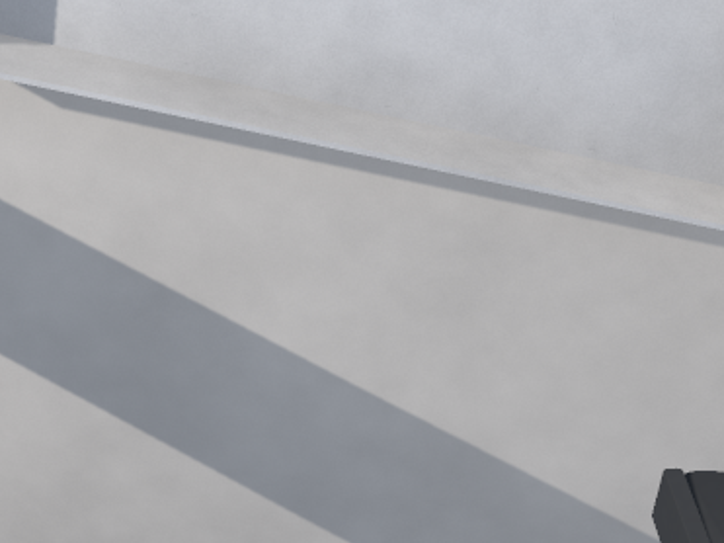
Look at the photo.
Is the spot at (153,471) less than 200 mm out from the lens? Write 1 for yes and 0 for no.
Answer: 0
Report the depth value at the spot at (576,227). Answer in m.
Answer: Somewhere near 0.406 m.
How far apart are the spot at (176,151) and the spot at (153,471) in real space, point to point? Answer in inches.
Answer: They're about 5.8 in apart.
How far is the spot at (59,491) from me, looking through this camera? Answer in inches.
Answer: Somewhere near 18.9 in.
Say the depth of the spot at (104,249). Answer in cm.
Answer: Somewhere near 41.9 cm.
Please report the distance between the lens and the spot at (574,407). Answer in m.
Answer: I'd estimate 0.447 m.
